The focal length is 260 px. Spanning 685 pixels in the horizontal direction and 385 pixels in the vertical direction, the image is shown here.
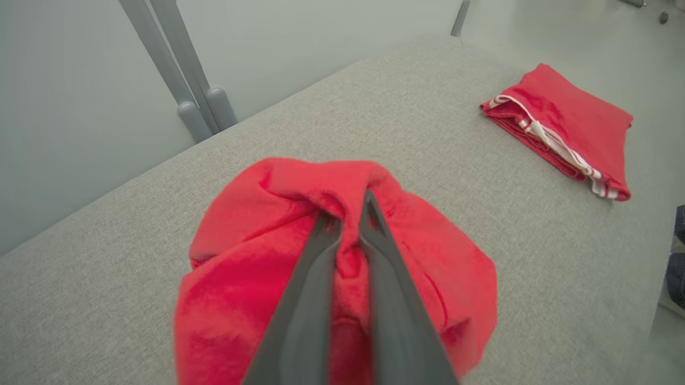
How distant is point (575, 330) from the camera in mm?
223

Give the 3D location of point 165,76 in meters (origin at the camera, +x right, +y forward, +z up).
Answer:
(-0.330, 0.480, 0.201)

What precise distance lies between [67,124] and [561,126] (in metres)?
0.748

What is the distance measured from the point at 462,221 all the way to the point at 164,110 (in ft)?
1.868

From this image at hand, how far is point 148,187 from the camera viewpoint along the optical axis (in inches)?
10.98

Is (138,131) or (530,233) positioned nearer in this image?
(530,233)

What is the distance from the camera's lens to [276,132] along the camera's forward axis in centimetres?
33.1

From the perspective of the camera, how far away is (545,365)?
0.674 ft

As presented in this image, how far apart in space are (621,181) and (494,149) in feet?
0.483

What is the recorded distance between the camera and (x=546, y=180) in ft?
1.007

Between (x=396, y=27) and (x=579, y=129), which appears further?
(x=396, y=27)

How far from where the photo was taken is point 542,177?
0.309 meters

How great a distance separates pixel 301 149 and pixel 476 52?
39.9cm

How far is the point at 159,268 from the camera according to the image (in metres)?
0.223

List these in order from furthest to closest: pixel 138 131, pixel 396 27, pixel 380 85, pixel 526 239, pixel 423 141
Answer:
pixel 396 27, pixel 138 131, pixel 380 85, pixel 423 141, pixel 526 239

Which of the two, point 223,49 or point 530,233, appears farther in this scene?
point 223,49

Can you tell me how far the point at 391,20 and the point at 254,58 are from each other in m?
0.467

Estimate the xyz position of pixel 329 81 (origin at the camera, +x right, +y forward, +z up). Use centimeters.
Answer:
(-1.9, 40.5, 15.9)

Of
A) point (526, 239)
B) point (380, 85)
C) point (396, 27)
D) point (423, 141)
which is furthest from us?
point (396, 27)

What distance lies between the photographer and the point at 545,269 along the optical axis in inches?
9.74

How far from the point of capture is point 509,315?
0.724 ft

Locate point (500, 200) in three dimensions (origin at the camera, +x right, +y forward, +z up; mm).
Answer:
(175, 284, -19)

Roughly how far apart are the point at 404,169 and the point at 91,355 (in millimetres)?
320
